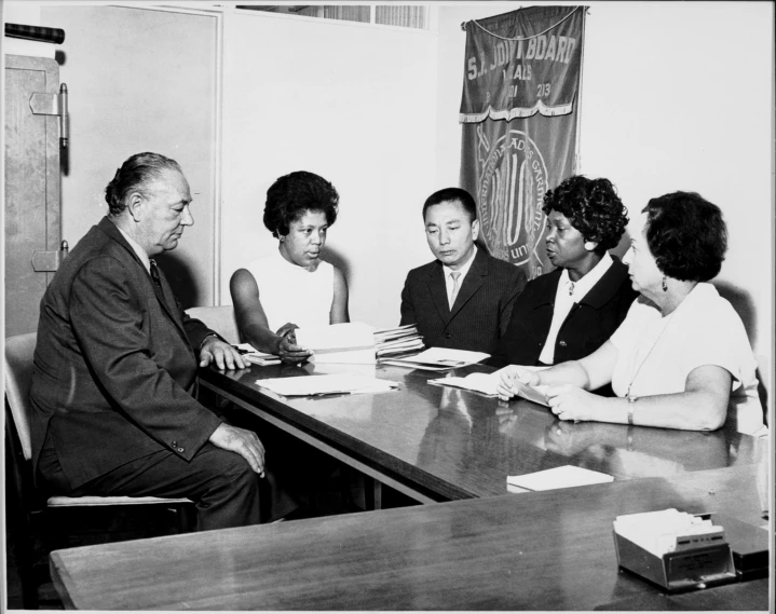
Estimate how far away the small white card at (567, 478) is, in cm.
181.7
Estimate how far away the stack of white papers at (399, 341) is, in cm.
360.7
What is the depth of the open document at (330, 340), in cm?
341.4
